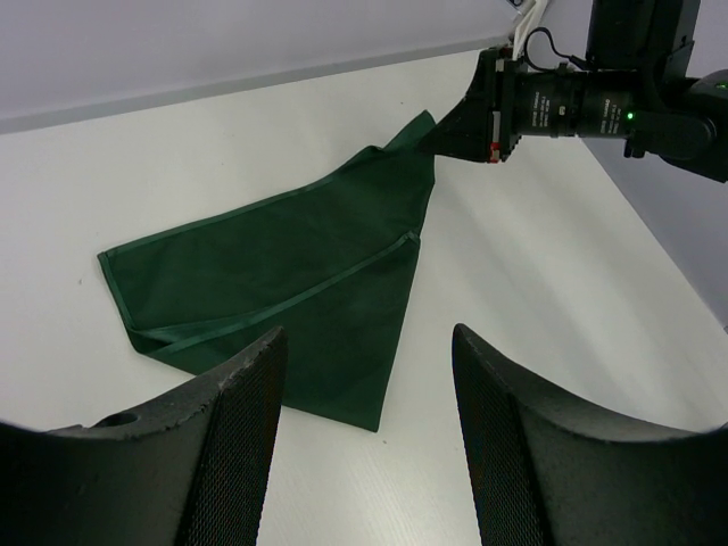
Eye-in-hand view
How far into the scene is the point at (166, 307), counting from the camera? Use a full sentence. The estimated depth of the point at (166, 307) from the camera is 18.5 in.
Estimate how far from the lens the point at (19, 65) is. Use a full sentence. The point at (19, 65) appears at a camera distance of 18.3 in.
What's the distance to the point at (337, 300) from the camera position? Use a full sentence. The camera is separated from the point at (337, 300) by 20.6 in.
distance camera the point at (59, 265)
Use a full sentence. From the viewpoint of this photo, the point at (59, 265) is 18.1 in away.
